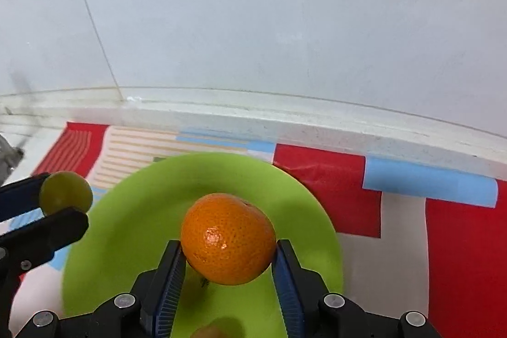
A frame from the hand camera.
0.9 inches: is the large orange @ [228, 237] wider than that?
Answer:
Yes.
